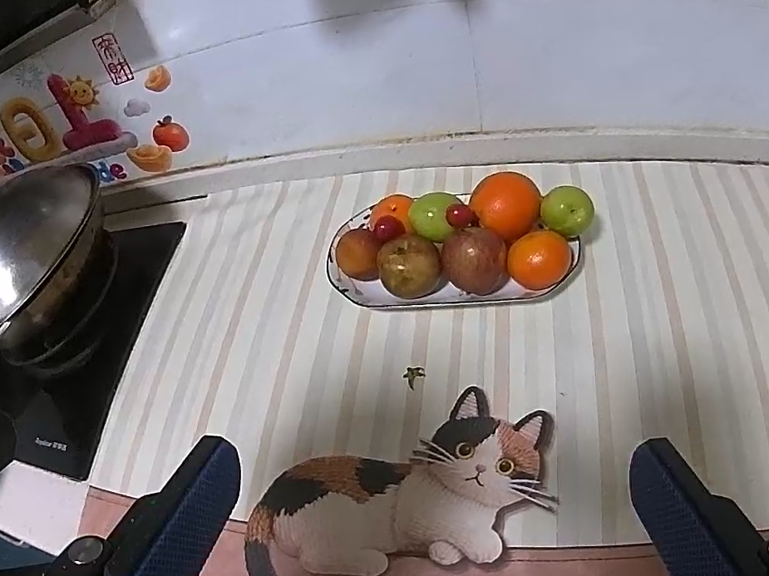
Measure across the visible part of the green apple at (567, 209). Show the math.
Physical size ≈ 5.4 cm
Edge pixels: (544, 197), (591, 222)
Apparent size = √((591 − 544)² + (222 − 197)²) = 53 px
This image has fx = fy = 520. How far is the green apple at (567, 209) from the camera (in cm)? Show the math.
Depth = focal length × physical size / apparent size = 520 × 5.4 / 53 = 53.0 cm
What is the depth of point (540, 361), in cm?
48.3
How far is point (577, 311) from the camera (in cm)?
50.9
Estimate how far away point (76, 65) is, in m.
0.542
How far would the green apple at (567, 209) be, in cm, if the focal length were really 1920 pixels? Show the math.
Depth = focal length × physical size / apparent size = 1920 × 5.4 / 53 = 195.6 cm
